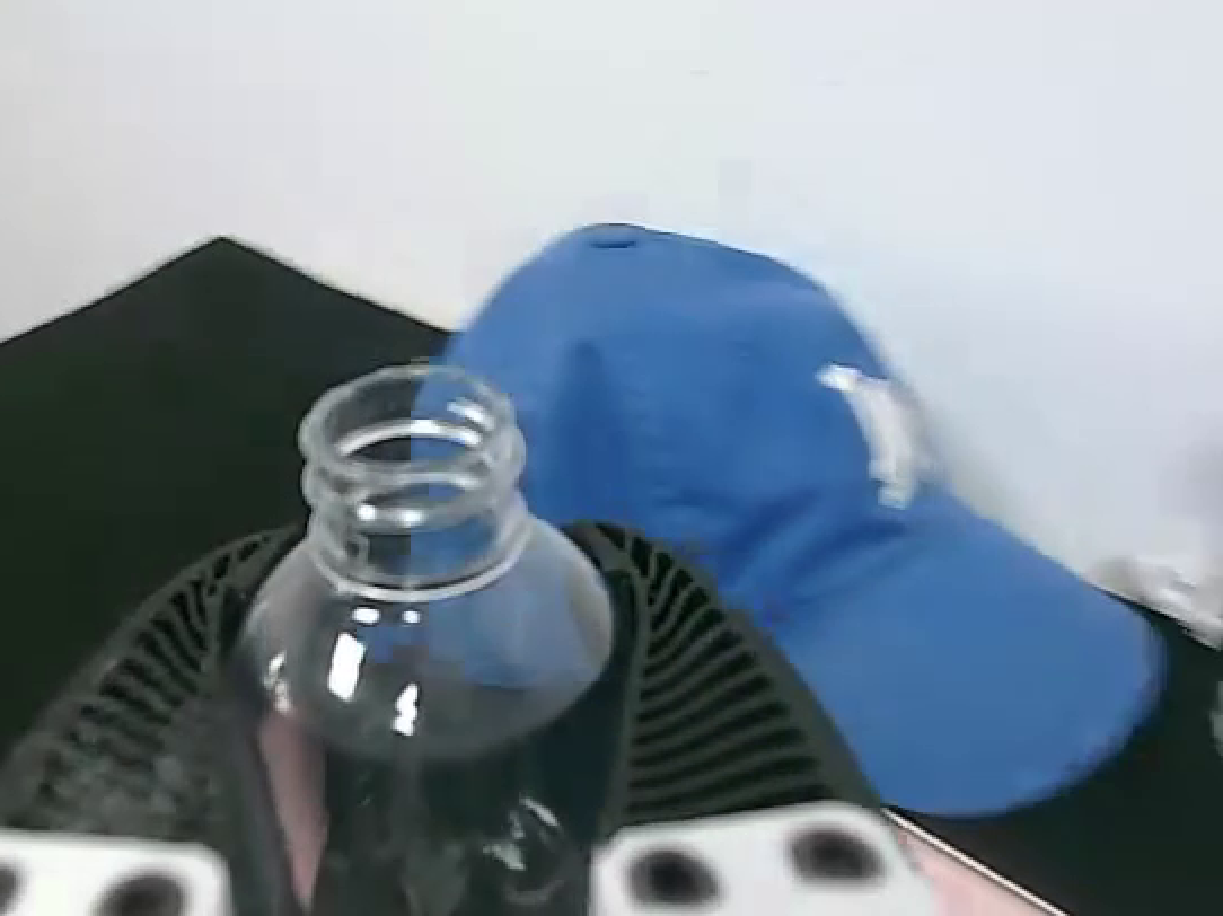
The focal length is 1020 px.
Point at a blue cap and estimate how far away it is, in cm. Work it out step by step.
Pixel: (775, 511)
Opposite edges: (535, 255), (1067, 787)
Span in the image = √((1067 − 535)² + (787 − 255)²) = 752 px
Actual span ≈ 21.9 cm
Depth = focal length × actual span / span in the image = 1020 × 21.9 / 752 = 29.7 cm
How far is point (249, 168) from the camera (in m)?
0.586
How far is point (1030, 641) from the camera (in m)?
0.318
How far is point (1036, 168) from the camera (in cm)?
34.4
